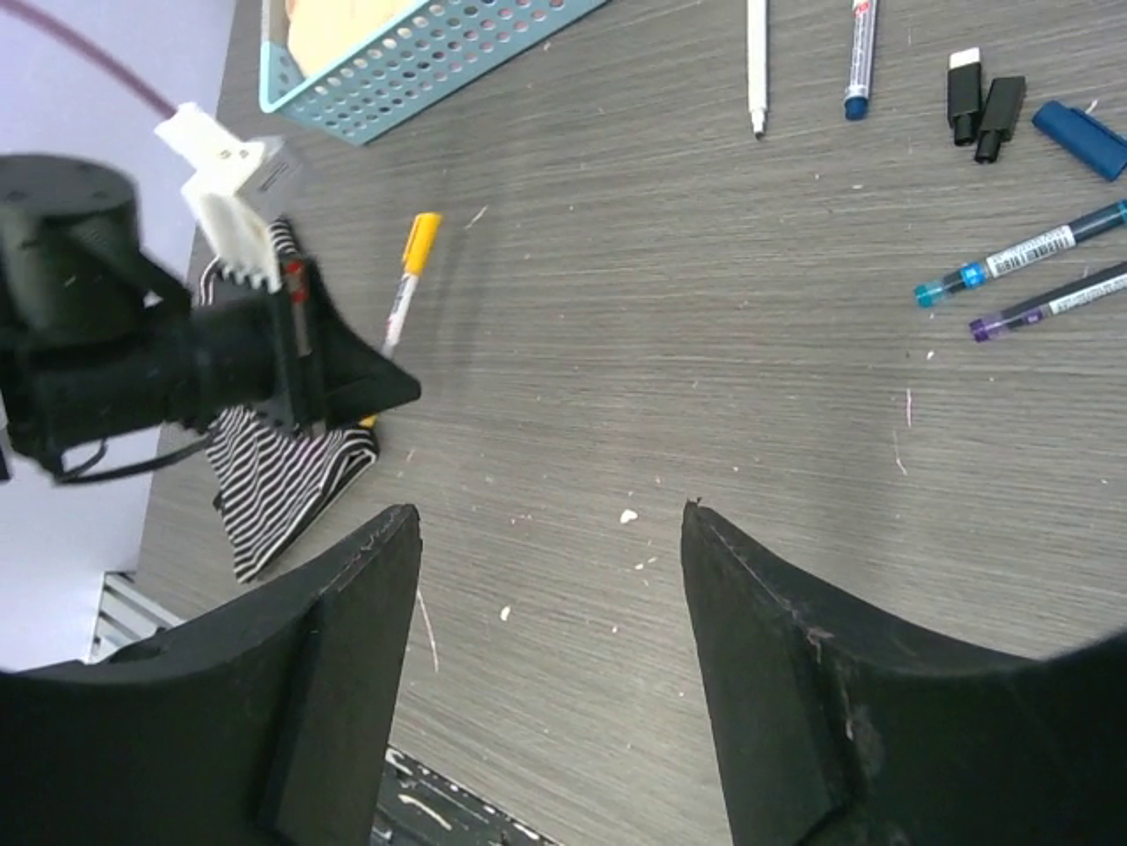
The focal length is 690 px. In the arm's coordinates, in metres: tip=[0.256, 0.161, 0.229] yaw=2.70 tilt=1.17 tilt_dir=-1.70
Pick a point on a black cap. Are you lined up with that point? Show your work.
Black cap: pixel (1008, 89)
Spot straight below the gripper: (823, 541)
Gap right in the picture ≈ 0.095 m
Gap up in the picture ≈ 0.185 m
Picture right, in the arm's axes = (cos(yaw), sin(yaw)) = (cos(2.70), sin(2.70)) = (-0.904, 0.427)
Picture up, in the arm's axes = (-sin(yaw), cos(yaw)) = (-0.427, -0.904)
Move = gap right × picture right + gap up × picture up = 0.095 × (-0.904, 0.427) + 0.185 × (-0.427, -0.904) = (-0.165, -0.127) m
Goal = tip + move = (0.256, 0.161) + (-0.165, -0.127) = (0.091, 0.034) m
Distance to move = √((-0.165)² + (-0.127)²) = 0.208 m
Lined up (within 0.02 m)? 0.208 ≥ 0.02, so no
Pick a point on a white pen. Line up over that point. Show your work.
White pen: pixel (761, 69)
Spot straight below the gripper: (823, 541)
Gap right in the picture ≈ -0.009 m
Gap up in the picture ≈ 0.246 m
Picture right, in the arm's axes = (cos(yaw), sin(yaw)) = (cos(2.70), sin(2.70)) = (-0.904, 0.427)
Picture up, in the arm's axes = (-sin(yaw), cos(yaw)) = (-0.427, -0.904)
Move = gap right × picture right + gap up × picture up = -0.009 × (-0.904, 0.427) + 0.246 × (-0.427, -0.904) = (-0.097, -0.226) m
Goal = tip + move = (0.256, 0.161) + (-0.097, -0.226) = (0.159, -0.065) m
Distance to move = √((-0.097)² + (-0.226)²) = 0.246 m
Lined up to begin with (within 0.02 m)? 0.246 ≥ 0.02, so no
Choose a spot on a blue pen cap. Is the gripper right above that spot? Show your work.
Blue pen cap: pixel (1097, 145)
Spot straight below the gripper: (823, 541)
Gap right in the picture ≈ 0.120 m
Gap up in the picture ≈ 0.151 m
Picture right, in the arm's axes = (cos(yaw), sin(yaw)) = (cos(2.70), sin(2.70)) = (-0.904, 0.427)
Picture up, in the arm's axes = (-sin(yaw), cos(yaw)) = (-0.427, -0.904)
Move = gap right × picture right + gap up × picture up = 0.120 × (-0.904, 0.427) + 0.151 × (-0.427, -0.904) = (-0.173, -0.085) m
Goal = tip + move = (0.256, 0.161) + (-0.173, -0.085) = (0.083, 0.076) m
Distance to move = √((-0.173)² + (-0.085)²) = 0.193 m
Lined up (within 0.02 m)? 0.193 ≥ 0.02, so no
